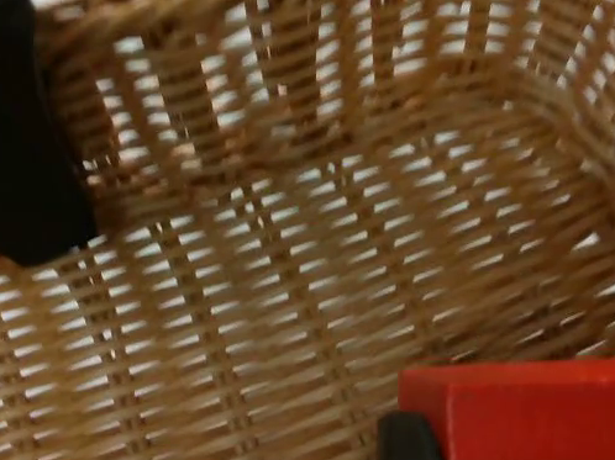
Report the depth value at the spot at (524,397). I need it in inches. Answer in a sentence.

The camera is separated from the spot at (524,397) by 4.1 inches.

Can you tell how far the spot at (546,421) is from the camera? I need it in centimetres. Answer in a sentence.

The spot at (546,421) sits 10.3 centimetres from the camera.

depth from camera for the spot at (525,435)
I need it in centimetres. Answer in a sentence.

From the lens, the spot at (525,435) is about 10.3 centimetres away.

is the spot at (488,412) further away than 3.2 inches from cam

Yes

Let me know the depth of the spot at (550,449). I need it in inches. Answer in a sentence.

From the lens, the spot at (550,449) is about 4.0 inches away.

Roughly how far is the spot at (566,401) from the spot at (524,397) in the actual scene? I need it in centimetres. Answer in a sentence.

Between the spot at (566,401) and the spot at (524,397), the distance is 0.6 centimetres.

